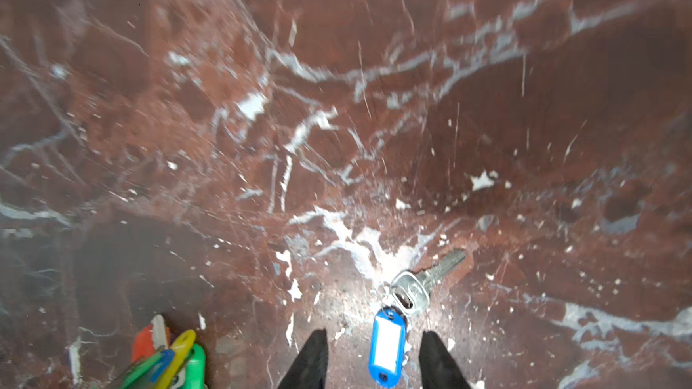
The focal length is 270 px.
If the robot picked up the blue tag seen at <386, 348> and carried it over to the keys seen at <428, 279>, would it move up or down in the image?

Up.

is the robot hand on the right or left of the blue tag seen at <386, 348> in this shot?

Left.

is the keys seen at <428, 279> on the left or right of the robot's hand in this shot?

Right.

